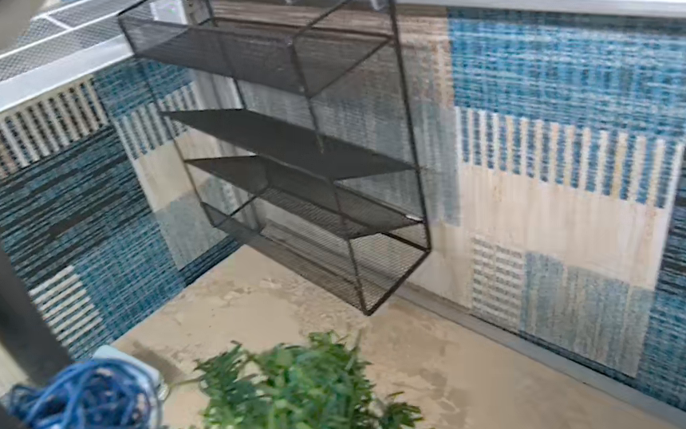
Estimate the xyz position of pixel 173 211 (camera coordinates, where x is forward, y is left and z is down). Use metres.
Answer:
(0.872, 0.278, -0.001)

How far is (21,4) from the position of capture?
0.125m

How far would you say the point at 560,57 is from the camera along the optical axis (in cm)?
48.3

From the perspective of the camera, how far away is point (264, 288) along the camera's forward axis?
31.71 inches

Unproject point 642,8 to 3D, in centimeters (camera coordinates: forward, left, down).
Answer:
(36.5, -19.2, -12.2)

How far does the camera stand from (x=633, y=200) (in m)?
0.500

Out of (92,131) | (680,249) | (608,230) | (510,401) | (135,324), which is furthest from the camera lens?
(135,324)

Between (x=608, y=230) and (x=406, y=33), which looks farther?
(x=406, y=33)

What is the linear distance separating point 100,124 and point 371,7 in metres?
0.438

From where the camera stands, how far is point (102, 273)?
80.4 cm

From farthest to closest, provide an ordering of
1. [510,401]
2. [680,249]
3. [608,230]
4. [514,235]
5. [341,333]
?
[341,333], [514,235], [510,401], [608,230], [680,249]

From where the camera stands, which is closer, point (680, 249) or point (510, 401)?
point (680, 249)

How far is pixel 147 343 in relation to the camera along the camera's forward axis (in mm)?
755

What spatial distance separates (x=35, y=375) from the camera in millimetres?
132

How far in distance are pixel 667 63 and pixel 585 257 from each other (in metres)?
0.198

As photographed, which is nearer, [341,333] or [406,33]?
[406,33]

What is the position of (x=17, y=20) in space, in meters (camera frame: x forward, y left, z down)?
(0.128, 0.077, -0.042)

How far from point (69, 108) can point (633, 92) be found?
2.165ft

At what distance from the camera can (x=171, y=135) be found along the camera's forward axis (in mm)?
840

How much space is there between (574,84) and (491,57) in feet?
0.264

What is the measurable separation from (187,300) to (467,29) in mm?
540

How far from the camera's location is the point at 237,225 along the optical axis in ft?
2.383

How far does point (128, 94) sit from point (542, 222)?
1.902 ft
